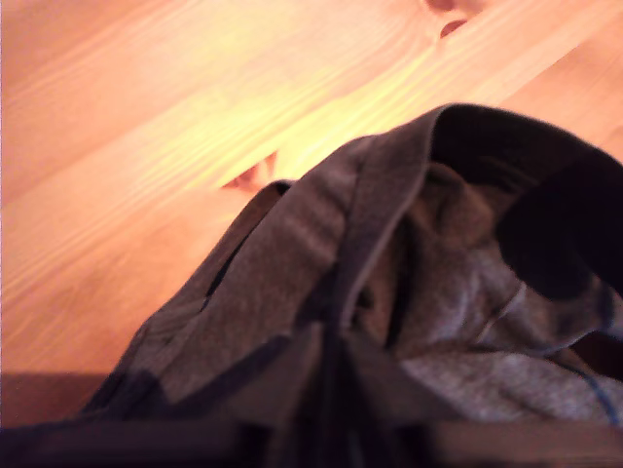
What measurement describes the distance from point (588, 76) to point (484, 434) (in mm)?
256

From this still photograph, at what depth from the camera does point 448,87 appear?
23.4 centimetres

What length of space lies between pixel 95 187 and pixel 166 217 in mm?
35

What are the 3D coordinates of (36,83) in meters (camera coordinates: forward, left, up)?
(0.212, 0.137, 0.077)

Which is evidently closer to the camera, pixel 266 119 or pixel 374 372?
pixel 374 372

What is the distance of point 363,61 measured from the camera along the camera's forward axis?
0.763ft

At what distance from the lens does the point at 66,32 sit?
0.721ft

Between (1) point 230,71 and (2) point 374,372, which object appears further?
(1) point 230,71

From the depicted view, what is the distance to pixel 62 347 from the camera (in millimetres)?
183

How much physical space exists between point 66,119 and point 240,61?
0.088 metres

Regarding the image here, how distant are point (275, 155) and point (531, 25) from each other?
6.51 inches

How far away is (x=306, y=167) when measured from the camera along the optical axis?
214 millimetres

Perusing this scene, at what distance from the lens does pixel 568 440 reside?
54 mm

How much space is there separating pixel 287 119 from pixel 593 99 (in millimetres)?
167

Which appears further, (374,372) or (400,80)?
(400,80)

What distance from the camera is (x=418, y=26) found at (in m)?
0.241

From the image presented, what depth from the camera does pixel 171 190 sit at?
0.672 ft

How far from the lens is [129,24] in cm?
22.4

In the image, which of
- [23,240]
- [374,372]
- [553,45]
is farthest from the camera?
[553,45]

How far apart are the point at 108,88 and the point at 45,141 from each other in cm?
3.9

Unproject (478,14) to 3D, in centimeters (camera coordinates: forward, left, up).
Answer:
(24.8, -8.7, 12.8)

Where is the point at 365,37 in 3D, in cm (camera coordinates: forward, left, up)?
(23.6, -2.3, 11.0)

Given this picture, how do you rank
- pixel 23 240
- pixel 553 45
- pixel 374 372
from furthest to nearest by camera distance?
pixel 553 45 > pixel 23 240 > pixel 374 372
